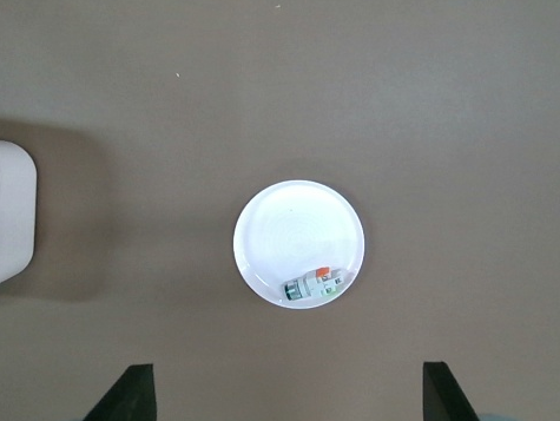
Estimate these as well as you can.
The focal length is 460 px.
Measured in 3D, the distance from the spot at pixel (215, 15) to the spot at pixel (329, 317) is 458 mm.
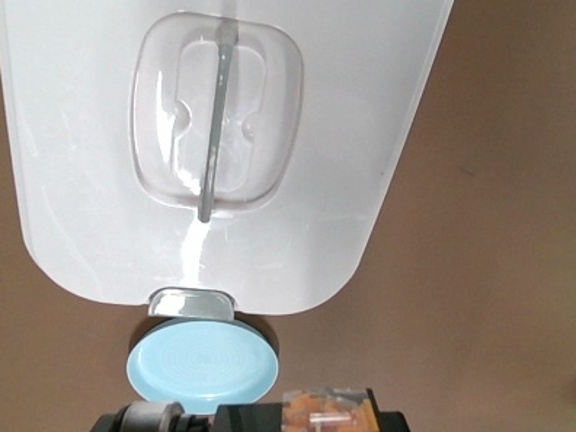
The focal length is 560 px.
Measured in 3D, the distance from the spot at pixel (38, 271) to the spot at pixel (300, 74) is 403 mm.
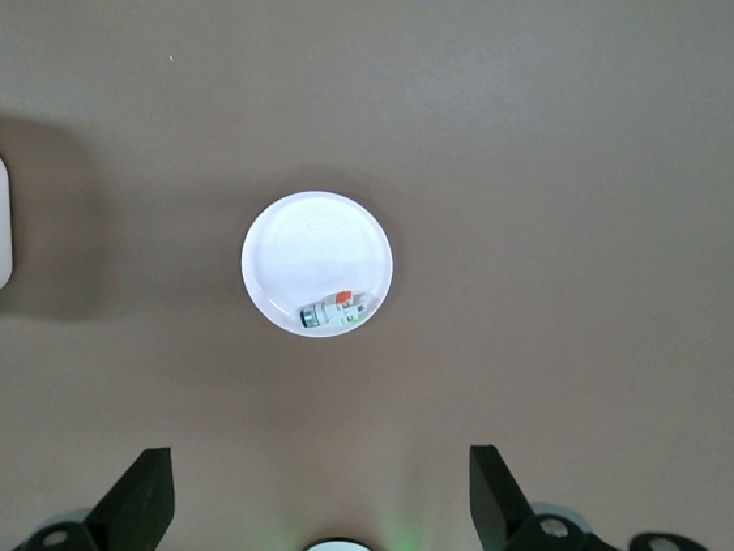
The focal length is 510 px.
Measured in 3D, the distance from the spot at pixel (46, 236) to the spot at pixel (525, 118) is 606 mm.
